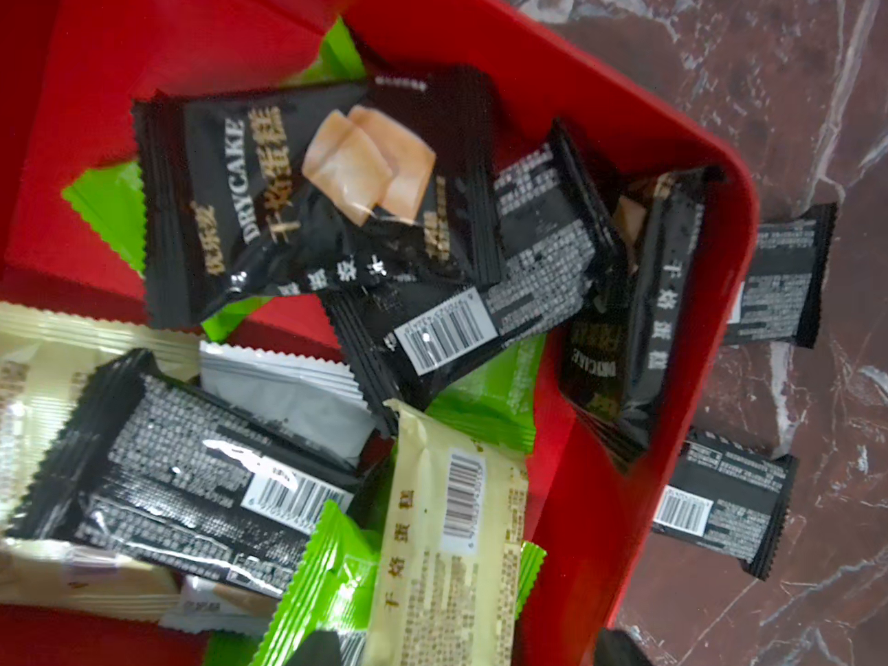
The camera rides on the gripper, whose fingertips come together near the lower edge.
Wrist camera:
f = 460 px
The forward distance from the fingertips along the gripper's pointing direction to the black cookie packet seen at x=722, y=508 is 9.2 centimetres.
Relative to my fingers, the black cookie packet seen at x=722, y=508 is on my right.
